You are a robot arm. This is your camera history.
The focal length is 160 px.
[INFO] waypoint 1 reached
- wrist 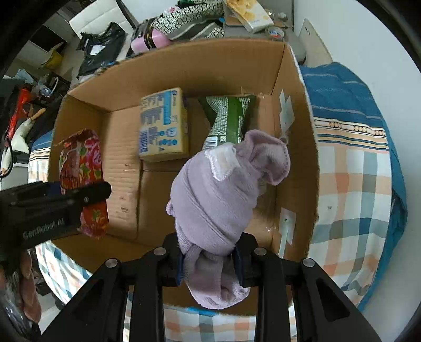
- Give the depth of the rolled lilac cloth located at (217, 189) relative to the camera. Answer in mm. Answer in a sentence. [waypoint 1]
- From the look of it, the rolled lilac cloth located at (217, 189) is 78 mm from the camera.
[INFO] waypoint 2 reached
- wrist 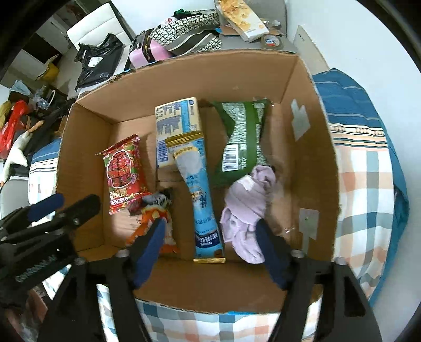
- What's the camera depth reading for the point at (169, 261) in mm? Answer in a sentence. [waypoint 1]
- The camera is separated from the point at (169, 261) by 75 mm.
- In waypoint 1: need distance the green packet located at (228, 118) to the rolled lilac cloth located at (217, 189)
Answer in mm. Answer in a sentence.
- Measured in 3D, the distance from the green packet located at (228, 118) to the rolled lilac cloth located at (217, 189) is 108 mm.
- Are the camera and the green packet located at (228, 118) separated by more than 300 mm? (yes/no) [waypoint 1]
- No
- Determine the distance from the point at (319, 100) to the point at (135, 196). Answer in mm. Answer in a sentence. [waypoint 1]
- The 3D distance between the point at (319, 100) and the point at (135, 196) comes to 311 mm.
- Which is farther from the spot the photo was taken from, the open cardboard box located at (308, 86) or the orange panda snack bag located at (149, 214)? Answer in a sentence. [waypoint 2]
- Between the open cardboard box located at (308, 86) and the orange panda snack bag located at (149, 214), the greater distance from the camera belongs to the orange panda snack bag.
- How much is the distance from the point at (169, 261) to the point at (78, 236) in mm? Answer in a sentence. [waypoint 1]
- The segment joining the point at (169, 261) and the point at (78, 236) has a length of 227 mm.
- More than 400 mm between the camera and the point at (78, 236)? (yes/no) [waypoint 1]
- No
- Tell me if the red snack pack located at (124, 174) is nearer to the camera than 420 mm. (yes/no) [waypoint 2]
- Yes
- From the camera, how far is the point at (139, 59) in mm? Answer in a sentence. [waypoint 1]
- The camera is separated from the point at (139, 59) by 142 mm.
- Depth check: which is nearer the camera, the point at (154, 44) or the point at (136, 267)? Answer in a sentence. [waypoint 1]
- The nearer to the camera, of the point at (154, 44) and the point at (136, 267), is the point at (136, 267).
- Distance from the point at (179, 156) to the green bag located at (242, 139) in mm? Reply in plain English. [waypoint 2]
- Straight-line distance, the green bag located at (242, 139) to the point at (179, 156): 68 mm.
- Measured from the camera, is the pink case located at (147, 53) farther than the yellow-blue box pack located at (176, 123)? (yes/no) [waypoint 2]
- Yes
